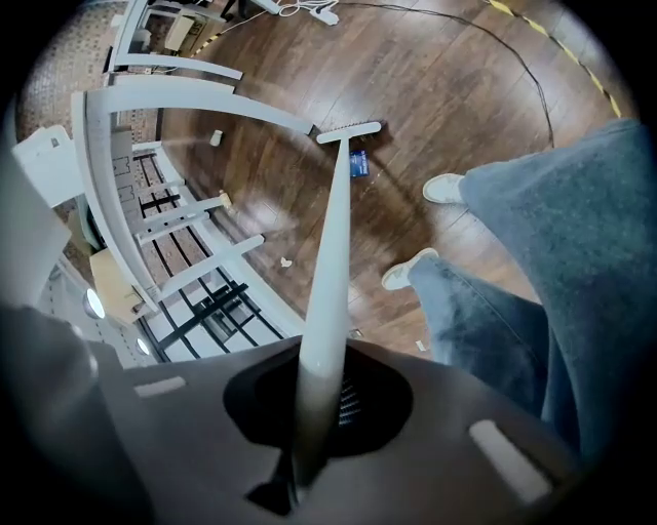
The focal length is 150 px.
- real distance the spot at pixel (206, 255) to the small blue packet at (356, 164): 141.7 centimetres
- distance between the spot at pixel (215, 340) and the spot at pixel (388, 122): 152.4 centimetres
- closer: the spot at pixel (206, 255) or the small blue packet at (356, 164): the small blue packet at (356, 164)
